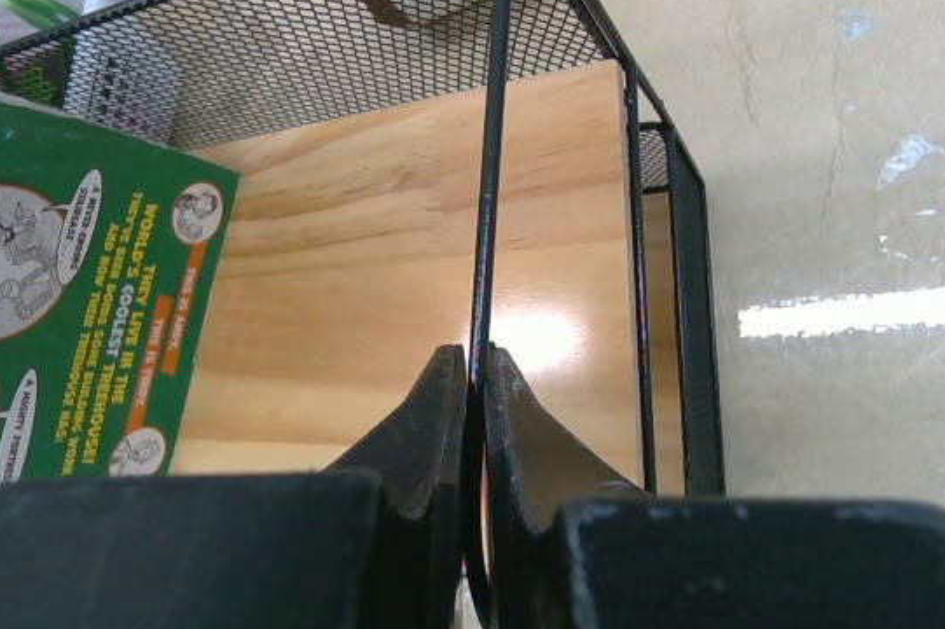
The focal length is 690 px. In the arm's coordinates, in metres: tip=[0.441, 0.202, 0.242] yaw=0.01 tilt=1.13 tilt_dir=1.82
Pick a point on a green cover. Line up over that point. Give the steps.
Green cover: pixel (67, 236)
Going straight down, the gripper lands at: (564, 373)
Gap right in the image ≈ -0.127 m
Gap up in the image ≈ 0.039 m
Image right, in the arm's axes = (cos(yaw), sin(yaw)) = (cos(0.01), sin(0.01)) = (1.000, 0.010)
Image up, in the arm's axes = (-sin(yaw), cos(yaw)) = (-0.010, 1.000)
Move = gap right × image right + gap up × image up = -0.127 × (1.000, 0.010) + 0.039 × (-0.010, 1.000) = (-0.127, 0.038) m
New position = tip + move = (0.441, 0.202) + (-0.127, 0.038) = (0.314, 0.240) m
Distance to move = √((-0.127)² + 0.038²) = 0.133 m
Lined up before the move (within 0.02 m)? 0.133 ≥ 0.02, so no
